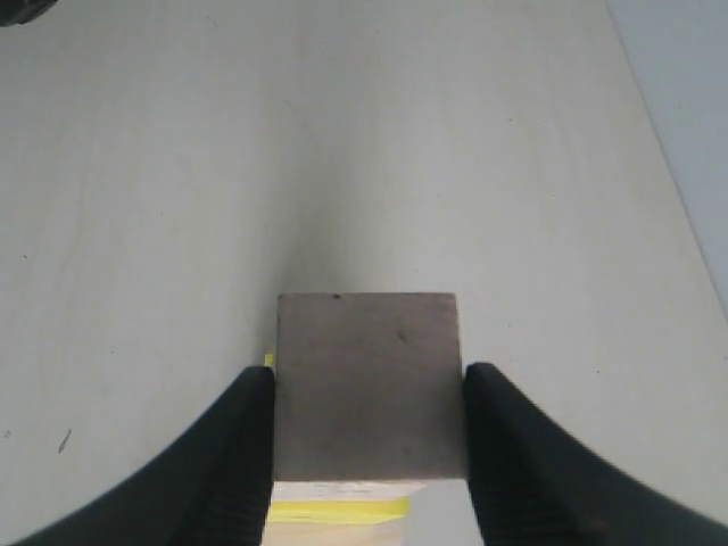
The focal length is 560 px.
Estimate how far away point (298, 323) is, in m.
0.118
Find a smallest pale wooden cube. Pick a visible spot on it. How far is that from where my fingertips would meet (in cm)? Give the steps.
Where the fingertips would meet: at (369, 407), depth ≈ 12.0 cm
Smallest pale wooden cube: at (370, 408), depth ≈ 9.9 cm
Forward = object depth − fingertip depth = 9.9 − 12.0 = -2.1 cm
Right of the fingertips ≈ 0.0 cm
Down from the fingertips ≈ -0.6 cm
Total distance = √(forward² + right² + down²) = √((-2.1)² + 0.0² + (-0.6)²) = 2.2 cm
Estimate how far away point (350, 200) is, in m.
0.457
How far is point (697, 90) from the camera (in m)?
0.501
